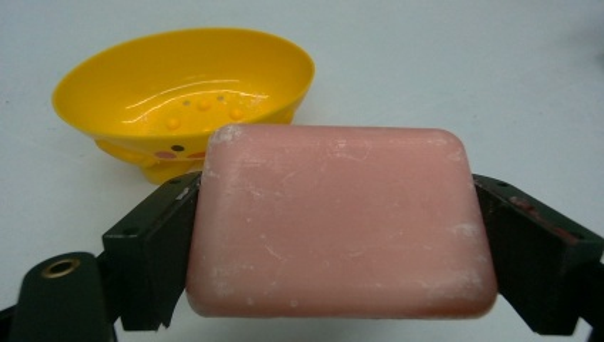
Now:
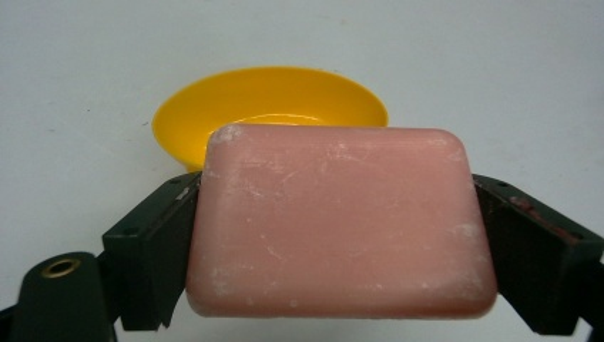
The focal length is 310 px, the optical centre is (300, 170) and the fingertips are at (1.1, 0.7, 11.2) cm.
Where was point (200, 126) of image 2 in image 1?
[116, 101]
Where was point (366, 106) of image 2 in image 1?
[298, 66]
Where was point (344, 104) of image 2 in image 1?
[274, 66]
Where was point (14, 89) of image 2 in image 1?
out of view
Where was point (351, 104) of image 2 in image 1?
[281, 66]
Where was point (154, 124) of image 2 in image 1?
[56, 102]
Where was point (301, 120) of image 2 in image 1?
[228, 86]
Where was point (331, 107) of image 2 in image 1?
[262, 71]
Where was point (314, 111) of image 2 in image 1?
[243, 77]
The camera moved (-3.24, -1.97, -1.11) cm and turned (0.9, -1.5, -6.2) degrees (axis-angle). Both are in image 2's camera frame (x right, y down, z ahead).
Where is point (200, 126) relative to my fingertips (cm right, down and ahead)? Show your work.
Same point in image 1: (116, 101)
Lens distortion: small
With the camera's turn undone = (116, 101) rotated by (-0.9, 1.5, 6.2) degrees = (136, 88)
Disparity in x = 136 - 200 = -64 px
Pixels from centre = 136 - 300 = -164 px
Depth = (focal length * move right - pixels from centre * move ahead) / disparity = (310 * (-3.24) - (-164) * (-1.11)) / (-64) = (-1004.4 - 182.04) / (-64) = -1186.44 / (-64) = 18.5 cm
Right of the camera = (x - centre x) * depth / focal length = (200 - 300) * 18.5 / 310 = -6.0 cm
Down from the camera = (y - centre y) * depth / focal length = (126 - 170) * 18.5 / 310 = -2.6 cm
Offset = (right, down, depth) - fingertips = (-6.0, -2.6, 18.5) - (1.1, 0.7, 11.2) = (-7.1, -3.3, 7.3) cm
Would the fingertips close on that exact spot? no
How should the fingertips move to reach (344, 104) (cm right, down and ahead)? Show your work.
Same point in image 1: (274, 66)
Lens distortion: small
With the camera's turn undone = (274, 66) rotated by (-0.9, 1.5, 6.2) degrees = (293, 70)
Disparity in x = 293 - 344 = -51 px
Pixels from centre = 293 - 300 = -7 px
Depth = (focal length * move right - pixels from centre * move ahead) / disparity = (310 * (-3.24) - (-7) * (-1.11)) / (-51) = (-1004.4 - 7.77) / (-51) = -1012.17 / (-51) = 19.8 cm
Right of the camera = (x - centre x) * depth / focal length = (344 - 300) * 19.8 / 310 = 2.8 cm
Down from the camera = (y - centre y) * depth / focal length = (104 - 170) * 19.8 / 310 = -4.2 cm
Offset = (right, down, depth) - fingertips = (2.8, -4.2, 19.8) - (1.1, 0.7, 11.2) = (1.7, -4.9, 8.6) cm
Would the fingertips close on that exact spot? no
